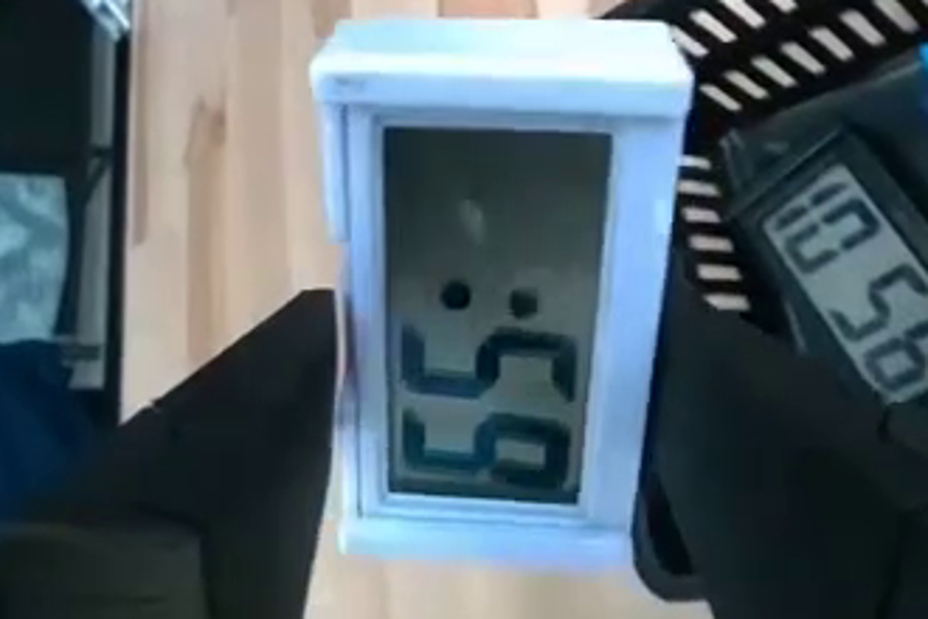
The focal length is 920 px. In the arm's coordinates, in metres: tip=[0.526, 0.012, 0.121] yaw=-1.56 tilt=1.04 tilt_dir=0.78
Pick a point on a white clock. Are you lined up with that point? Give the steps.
White clock: at (501, 122)
Going straight down, the gripper lands at: (509, 342)
Offset right in the picture ≈ 0.018 m
Offset up in the picture ≈ 0.018 m
Picture right, in the arm's axes = (cos(yaw), sin(yaw)) = (cos(-1.56), sin(-1.56)) = (0.011, -1.000)
Picture up, in the arm's axes = (-sin(yaw), cos(yaw)) = (1.000, 0.011)
Move = offset right · picture right + offset up · picture up = 0.018 · (0.011, -1.000) + 0.018 · (1.000, 0.011) = (0.018, -0.018) m
Target = tip + move = (0.526, 0.012) + (0.018, -0.018) = (0.544, -0.006) m
Distance to move = √(0.018² + (-0.018)²) = 0.025 m
Lined up (within 0.02 m)? 0.025 ≥ 0.02, so no
